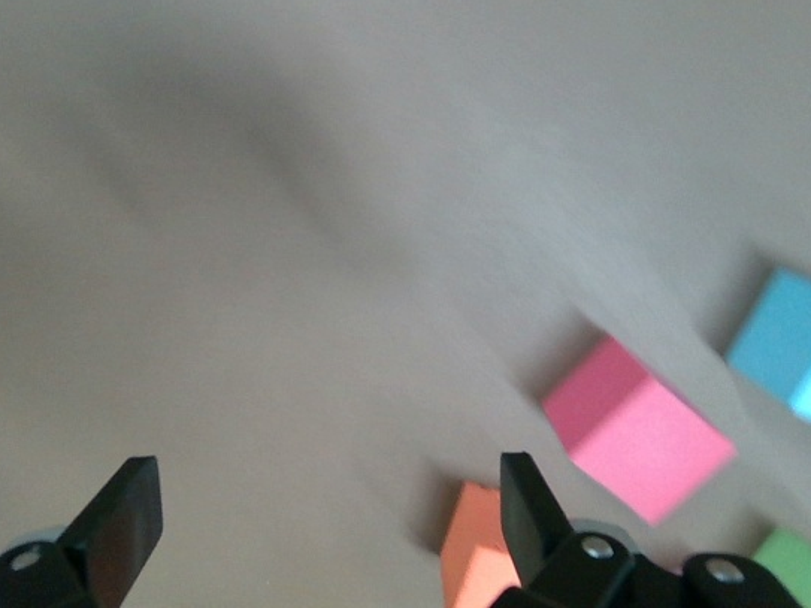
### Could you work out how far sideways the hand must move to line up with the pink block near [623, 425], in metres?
From here, 0.141 metres to the right.

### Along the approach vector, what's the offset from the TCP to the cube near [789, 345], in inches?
That'd be 5.2 inches.

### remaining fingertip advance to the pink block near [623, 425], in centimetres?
About 12.3 centimetres, forward only.

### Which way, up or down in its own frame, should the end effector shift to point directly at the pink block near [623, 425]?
Shift down.

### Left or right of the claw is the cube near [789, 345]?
Hmm, right.

